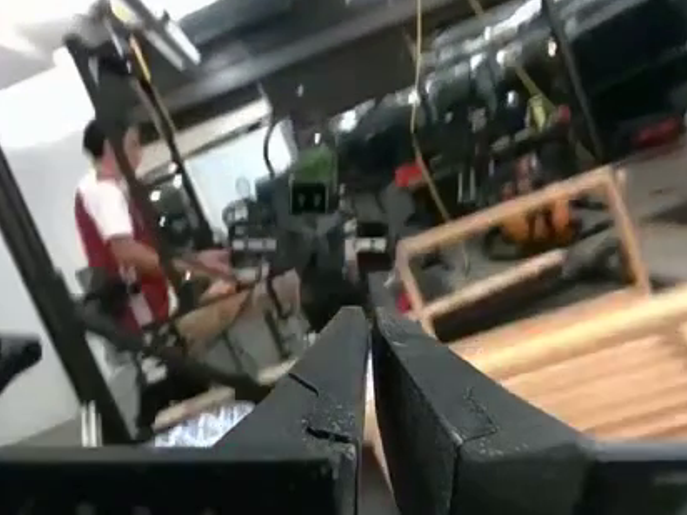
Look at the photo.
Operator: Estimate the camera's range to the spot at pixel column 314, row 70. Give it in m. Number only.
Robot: 3.893
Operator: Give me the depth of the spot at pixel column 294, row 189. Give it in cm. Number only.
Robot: 62.0
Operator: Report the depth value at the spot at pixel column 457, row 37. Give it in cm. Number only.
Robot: 398.4
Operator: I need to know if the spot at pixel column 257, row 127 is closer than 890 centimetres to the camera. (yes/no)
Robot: Yes
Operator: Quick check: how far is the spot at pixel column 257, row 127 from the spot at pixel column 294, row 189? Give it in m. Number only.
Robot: 3.364
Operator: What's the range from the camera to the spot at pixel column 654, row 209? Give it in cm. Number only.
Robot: 349.9
